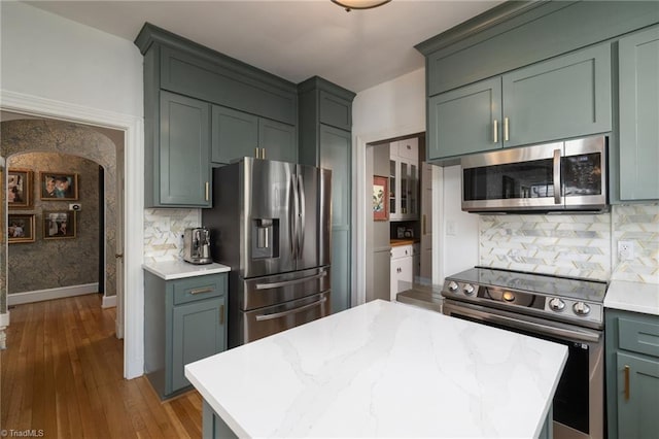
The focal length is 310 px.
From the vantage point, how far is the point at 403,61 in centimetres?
272

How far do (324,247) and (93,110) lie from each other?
6.82ft

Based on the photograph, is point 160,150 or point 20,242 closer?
point 160,150

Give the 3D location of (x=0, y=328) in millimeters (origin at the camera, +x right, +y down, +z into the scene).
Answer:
(-3109, 1026, 2912)

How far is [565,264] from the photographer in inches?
80.7

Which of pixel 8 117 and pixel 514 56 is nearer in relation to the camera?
pixel 514 56

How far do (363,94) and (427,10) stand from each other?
135 cm

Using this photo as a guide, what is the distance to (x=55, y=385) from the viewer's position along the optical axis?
2314mm

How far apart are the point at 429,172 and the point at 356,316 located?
435 cm

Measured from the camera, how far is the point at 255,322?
7.68 feet

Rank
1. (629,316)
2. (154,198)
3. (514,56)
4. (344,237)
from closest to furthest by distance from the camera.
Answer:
(629,316) < (514,56) < (154,198) < (344,237)

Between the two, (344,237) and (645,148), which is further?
(344,237)

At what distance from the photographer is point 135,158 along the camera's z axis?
2.46m

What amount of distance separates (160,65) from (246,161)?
3.27 feet

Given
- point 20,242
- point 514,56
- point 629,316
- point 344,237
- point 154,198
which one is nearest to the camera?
point 629,316

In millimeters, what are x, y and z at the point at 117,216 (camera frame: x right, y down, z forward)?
(-2305, -28, 3357)

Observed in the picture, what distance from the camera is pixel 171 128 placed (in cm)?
241

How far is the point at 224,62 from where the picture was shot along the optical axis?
2.67 metres

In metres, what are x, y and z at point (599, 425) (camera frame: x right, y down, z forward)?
(1.32, 1.00, 1.50)

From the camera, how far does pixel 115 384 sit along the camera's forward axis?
236 cm

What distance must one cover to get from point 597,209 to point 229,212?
96.0 inches

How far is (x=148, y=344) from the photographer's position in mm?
2439

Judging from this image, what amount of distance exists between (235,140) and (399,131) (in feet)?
5.06
